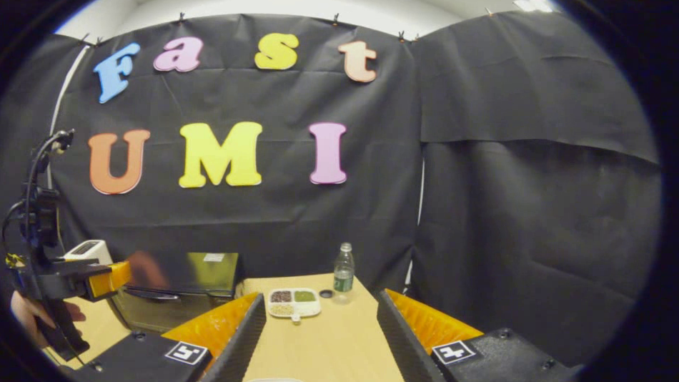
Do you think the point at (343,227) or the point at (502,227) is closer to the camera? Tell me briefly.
The point at (502,227) is closest.

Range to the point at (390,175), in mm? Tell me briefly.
About 1052 mm from the camera.

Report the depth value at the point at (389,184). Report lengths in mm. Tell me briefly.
Maybe 1053 mm.

